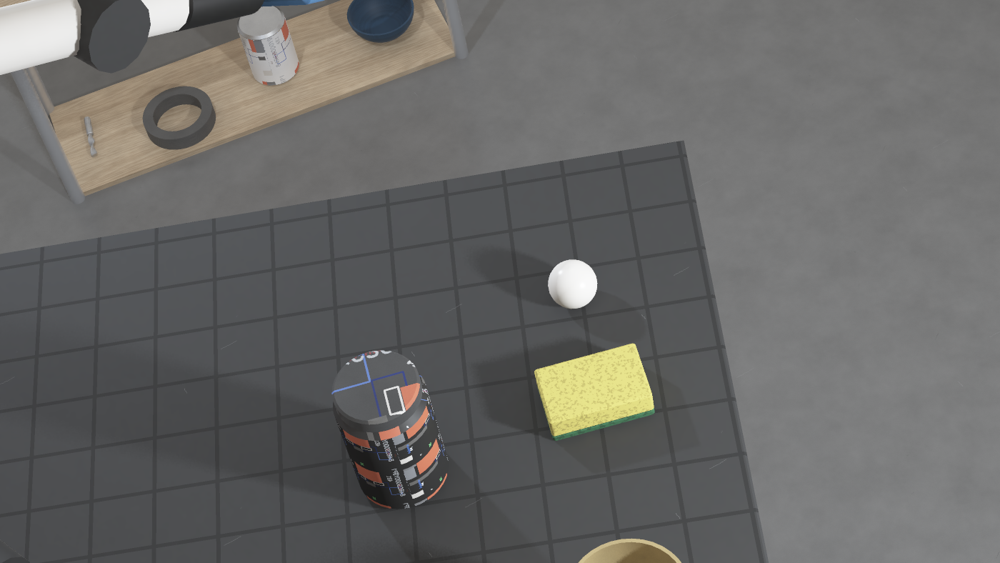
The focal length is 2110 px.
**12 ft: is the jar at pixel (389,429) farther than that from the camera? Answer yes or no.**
no

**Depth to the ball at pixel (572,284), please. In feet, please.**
5.8 ft

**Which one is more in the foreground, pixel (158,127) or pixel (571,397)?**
pixel (571,397)

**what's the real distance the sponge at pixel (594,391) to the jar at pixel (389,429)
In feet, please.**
0.6 ft

